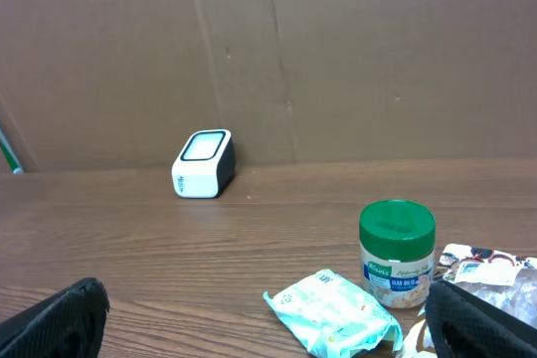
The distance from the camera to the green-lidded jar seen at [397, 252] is 27.3 cm.
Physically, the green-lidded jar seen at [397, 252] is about 10.1 cm in length.
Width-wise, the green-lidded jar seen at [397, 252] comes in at 6.3 cm.
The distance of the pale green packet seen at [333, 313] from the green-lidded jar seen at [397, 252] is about 7.7 cm.
